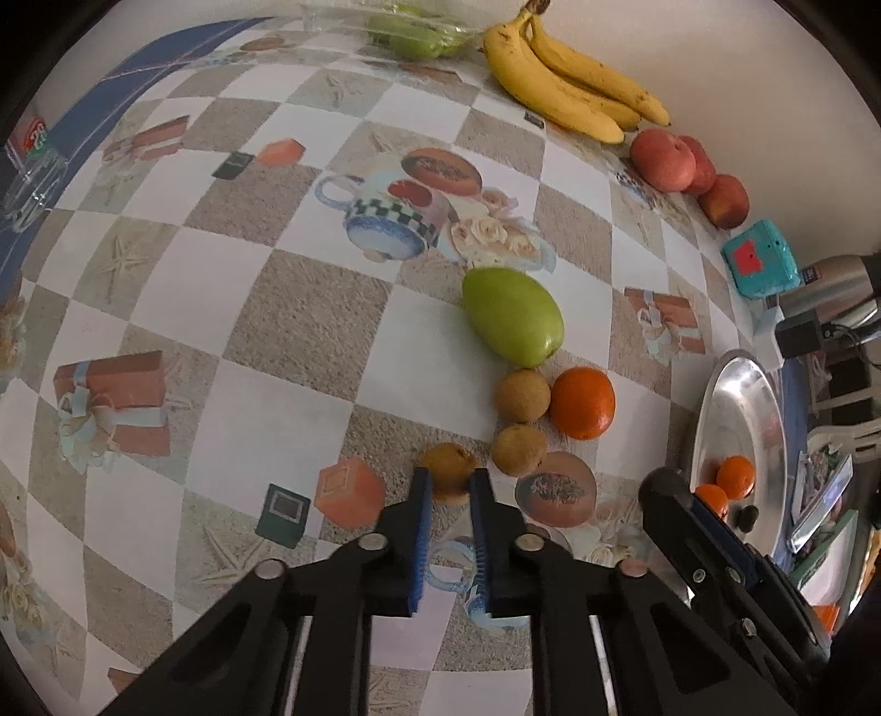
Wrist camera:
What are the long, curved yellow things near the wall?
They are bananas.
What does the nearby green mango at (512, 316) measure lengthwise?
Somewhere around 0.053 metres.
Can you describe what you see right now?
My gripper is reaching over a table with a checkered, printed cloth, where various fruits are laid out and a shiny metal dish sits to the right.
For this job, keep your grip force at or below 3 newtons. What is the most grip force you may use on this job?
3 newtons
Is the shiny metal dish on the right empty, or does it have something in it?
It has something in it
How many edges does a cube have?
Twelve edges
